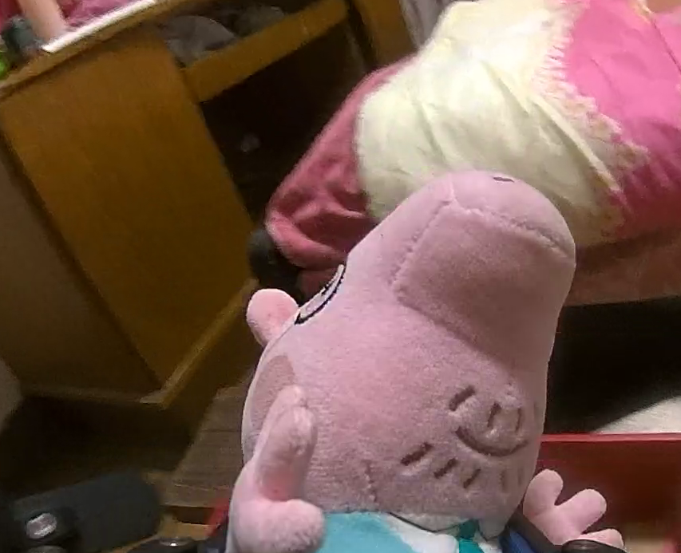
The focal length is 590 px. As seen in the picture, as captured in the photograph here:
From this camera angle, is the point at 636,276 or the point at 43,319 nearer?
the point at 636,276

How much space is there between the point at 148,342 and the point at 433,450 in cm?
80.3

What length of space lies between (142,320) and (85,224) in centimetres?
16.7

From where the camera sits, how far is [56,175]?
28.12 inches

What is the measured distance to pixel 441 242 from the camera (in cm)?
9.9

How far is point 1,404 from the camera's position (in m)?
1.039

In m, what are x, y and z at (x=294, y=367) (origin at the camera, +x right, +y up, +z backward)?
(-0.008, -0.016, -0.103)

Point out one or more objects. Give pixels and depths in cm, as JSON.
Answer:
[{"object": "pink pig plush", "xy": [410, 380], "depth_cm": 9.7}, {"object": "red box", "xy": [648, 483], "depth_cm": 28.4}]

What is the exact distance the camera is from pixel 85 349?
2.832 feet

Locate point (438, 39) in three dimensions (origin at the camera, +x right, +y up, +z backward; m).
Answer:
(0.114, 0.294, -0.683)

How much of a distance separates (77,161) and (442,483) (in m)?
0.773

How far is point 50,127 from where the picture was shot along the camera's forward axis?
70.6 centimetres

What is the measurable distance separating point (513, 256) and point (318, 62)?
1.464m

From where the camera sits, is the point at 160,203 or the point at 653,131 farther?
the point at 160,203

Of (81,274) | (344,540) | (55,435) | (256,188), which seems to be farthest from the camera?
(256,188)

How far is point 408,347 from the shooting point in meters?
0.099

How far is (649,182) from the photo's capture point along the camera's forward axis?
33.6 centimetres

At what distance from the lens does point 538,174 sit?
37.2 cm
